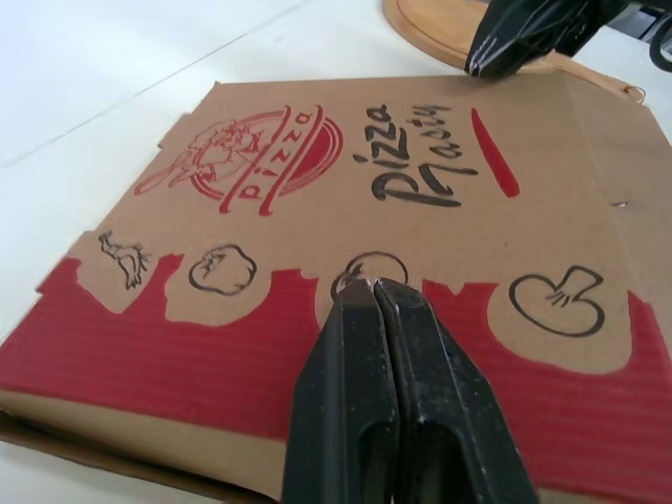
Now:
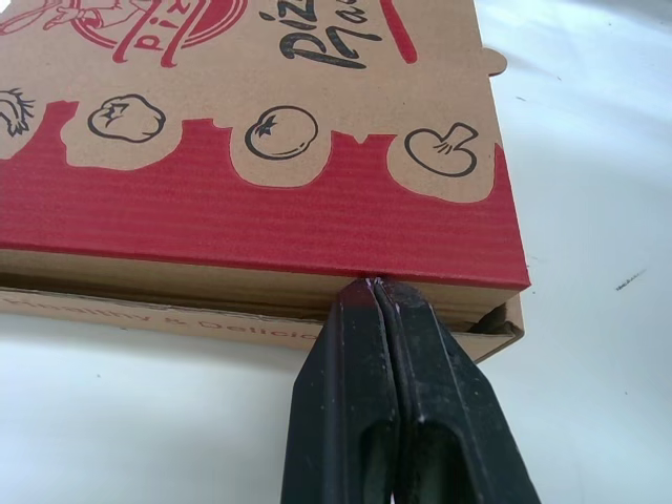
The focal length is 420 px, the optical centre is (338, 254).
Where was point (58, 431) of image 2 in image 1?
out of view
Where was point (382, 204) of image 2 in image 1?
hidden
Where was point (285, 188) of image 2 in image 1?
hidden
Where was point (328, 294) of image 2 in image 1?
hidden
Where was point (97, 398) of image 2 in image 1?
out of view
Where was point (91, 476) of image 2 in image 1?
out of view
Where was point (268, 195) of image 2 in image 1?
hidden
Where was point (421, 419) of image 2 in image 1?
on the gripper
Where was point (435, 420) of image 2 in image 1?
on the gripper
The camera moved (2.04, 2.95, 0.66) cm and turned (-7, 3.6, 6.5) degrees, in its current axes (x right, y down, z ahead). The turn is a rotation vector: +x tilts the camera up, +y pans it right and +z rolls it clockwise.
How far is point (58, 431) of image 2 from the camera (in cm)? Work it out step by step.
Match in image 1: out of view, so can't triangulate
Estimated depth ≈ 11.9 cm
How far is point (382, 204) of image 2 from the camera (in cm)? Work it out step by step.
Match in image 1: hidden, so can't triangulate
Estimated depth ≈ 10.3 cm
